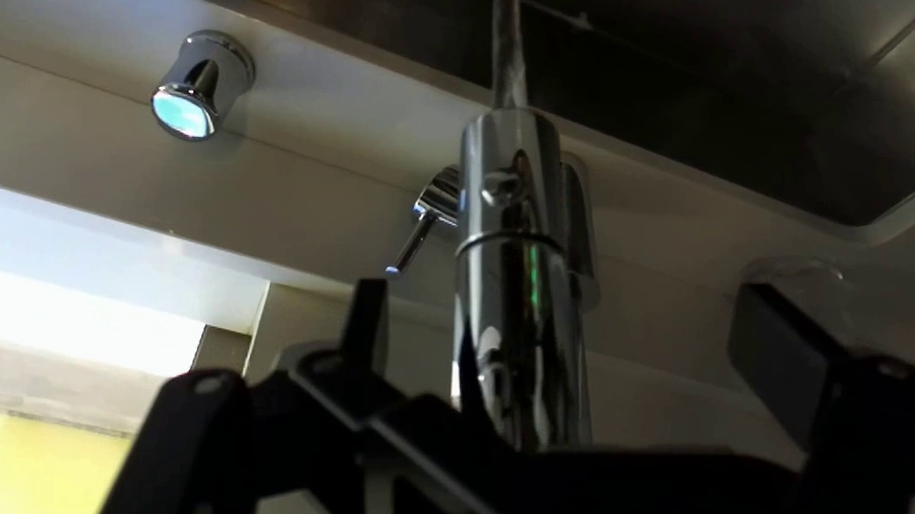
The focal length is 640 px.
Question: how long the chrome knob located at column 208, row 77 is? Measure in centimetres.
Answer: ~7.1 cm.

